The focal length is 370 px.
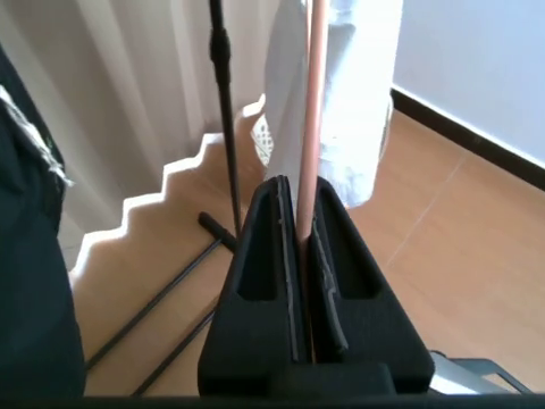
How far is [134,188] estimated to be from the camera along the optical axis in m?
1.257

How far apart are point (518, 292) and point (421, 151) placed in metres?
0.628

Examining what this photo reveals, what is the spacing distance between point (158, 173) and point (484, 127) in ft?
4.095

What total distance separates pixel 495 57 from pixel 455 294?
2.654 feet

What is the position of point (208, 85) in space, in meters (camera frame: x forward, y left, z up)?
(1.258, 0.222, 0.405)

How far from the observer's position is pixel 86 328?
1089 millimetres

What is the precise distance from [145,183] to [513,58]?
1294mm

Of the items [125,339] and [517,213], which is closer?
[125,339]

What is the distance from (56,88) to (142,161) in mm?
361

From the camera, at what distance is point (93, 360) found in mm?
1039

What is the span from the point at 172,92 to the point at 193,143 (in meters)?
0.256

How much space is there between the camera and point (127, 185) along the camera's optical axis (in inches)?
48.41

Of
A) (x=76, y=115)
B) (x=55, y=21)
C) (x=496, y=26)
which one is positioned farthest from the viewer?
(x=496, y=26)

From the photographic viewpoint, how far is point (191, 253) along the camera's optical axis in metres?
1.245

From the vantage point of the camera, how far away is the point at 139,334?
1.094m

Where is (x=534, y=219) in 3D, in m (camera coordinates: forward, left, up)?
(1.398, -0.977, -0.057)

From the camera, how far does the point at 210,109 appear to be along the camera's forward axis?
1.345 m

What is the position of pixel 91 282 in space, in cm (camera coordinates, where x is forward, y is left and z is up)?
(116.3, 58.1, -24.9)

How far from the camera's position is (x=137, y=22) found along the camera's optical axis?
0.919 metres

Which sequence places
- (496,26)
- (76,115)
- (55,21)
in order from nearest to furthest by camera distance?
(55,21) → (76,115) → (496,26)

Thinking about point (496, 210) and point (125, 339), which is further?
point (496, 210)

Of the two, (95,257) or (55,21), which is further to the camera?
(95,257)

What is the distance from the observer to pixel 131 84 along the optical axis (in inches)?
40.04
